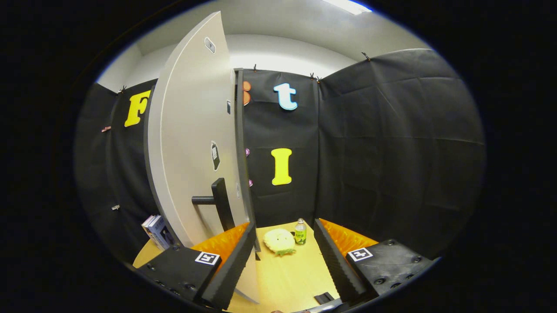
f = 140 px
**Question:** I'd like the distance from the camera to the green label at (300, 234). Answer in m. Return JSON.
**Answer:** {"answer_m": 0.648}

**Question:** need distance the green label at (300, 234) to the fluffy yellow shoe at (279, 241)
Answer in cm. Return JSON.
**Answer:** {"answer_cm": 11.5}

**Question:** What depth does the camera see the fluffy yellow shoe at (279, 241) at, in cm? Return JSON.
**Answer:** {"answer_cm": 62.1}

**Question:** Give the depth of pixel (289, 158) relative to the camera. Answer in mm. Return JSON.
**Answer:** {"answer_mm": 1094}

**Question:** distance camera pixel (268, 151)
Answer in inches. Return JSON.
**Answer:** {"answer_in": 40.5}

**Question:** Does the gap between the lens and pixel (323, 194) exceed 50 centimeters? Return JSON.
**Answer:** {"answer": true}

